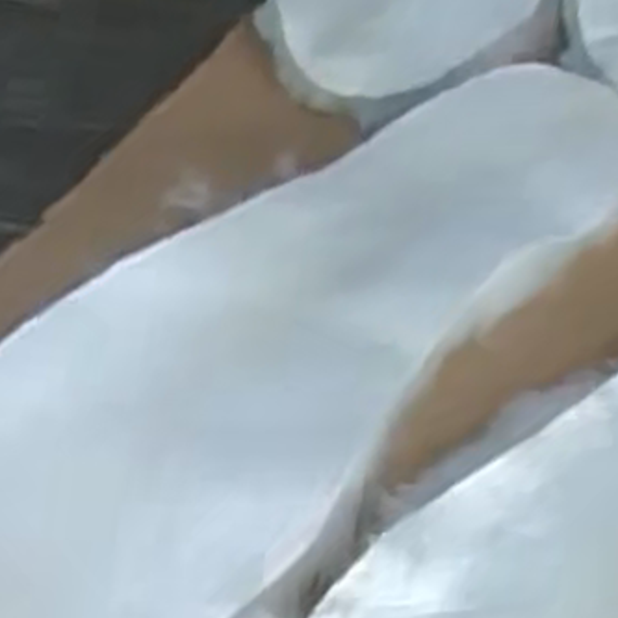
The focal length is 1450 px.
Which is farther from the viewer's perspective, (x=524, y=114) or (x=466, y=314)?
(x=524, y=114)

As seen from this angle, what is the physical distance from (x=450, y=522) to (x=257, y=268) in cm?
9.3

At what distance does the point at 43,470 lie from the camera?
32.9 cm

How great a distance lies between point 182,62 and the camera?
468 millimetres

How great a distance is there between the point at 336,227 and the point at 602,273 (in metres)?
0.076

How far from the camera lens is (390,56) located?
0.434m

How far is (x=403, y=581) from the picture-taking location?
304 millimetres

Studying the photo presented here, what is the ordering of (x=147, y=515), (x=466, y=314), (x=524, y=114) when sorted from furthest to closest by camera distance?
(x=524, y=114) > (x=466, y=314) > (x=147, y=515)

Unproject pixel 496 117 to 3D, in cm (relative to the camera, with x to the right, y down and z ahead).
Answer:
(5.3, -5.4, 40.7)

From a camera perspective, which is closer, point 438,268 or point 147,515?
point 147,515

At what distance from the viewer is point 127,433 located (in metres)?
0.338

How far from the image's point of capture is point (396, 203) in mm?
384

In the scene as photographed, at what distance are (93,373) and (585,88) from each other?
169 mm

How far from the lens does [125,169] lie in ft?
1.401

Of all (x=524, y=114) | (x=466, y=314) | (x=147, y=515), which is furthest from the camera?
(x=524, y=114)

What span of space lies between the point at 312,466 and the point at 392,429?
23mm

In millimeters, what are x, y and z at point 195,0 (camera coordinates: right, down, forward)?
(-38, -103, 489)

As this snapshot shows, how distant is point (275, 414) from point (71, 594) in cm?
6.4

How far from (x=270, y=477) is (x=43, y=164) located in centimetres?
15.3

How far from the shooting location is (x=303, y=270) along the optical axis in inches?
14.60

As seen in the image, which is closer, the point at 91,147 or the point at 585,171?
the point at 585,171

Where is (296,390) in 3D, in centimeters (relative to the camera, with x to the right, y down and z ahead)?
(-0.3, 1.9, 34.5)

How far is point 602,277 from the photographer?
1.297 ft
